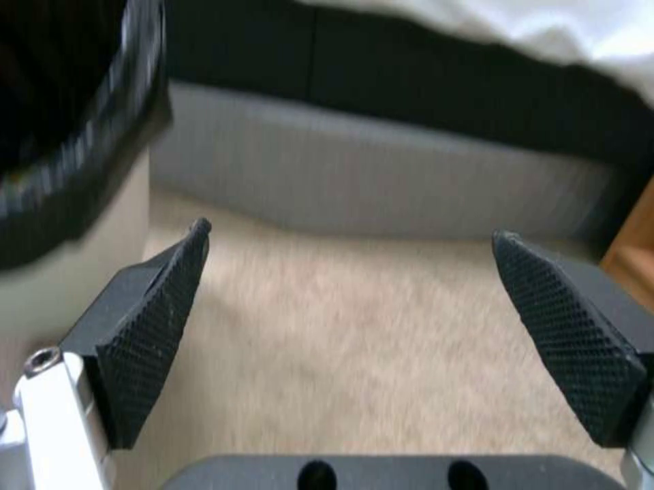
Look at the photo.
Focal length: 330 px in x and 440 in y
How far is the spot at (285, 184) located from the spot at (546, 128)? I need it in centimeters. About 51.0 cm.
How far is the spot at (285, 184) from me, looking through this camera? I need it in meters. About 0.585 m.
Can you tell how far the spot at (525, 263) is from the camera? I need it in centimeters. About 10.3 cm.
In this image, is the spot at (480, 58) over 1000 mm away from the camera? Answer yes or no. No.
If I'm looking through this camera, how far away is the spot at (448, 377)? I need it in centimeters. About 46.6 cm.
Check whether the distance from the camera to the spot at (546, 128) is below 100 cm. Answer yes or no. Yes.
